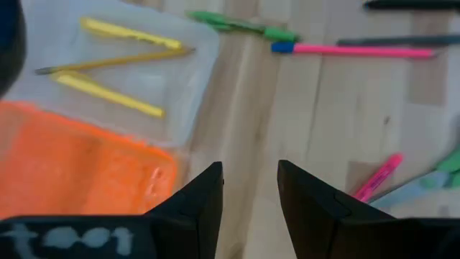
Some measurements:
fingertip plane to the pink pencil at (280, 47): 7.2 inches
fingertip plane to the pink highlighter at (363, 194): 3.8 inches
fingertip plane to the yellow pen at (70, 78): 6.9 inches
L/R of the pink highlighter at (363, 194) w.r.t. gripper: right
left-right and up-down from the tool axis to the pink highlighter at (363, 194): 4.7 inches to the right; 3.2 inches down
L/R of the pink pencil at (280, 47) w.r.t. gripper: right
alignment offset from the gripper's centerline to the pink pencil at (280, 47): 1.7 inches to the right; 2.2 inches up
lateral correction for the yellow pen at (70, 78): left
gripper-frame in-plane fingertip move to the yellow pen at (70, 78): 7.7 inches to the left; 0.9 inches up
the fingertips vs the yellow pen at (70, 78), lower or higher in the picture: lower
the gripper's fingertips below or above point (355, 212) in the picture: above
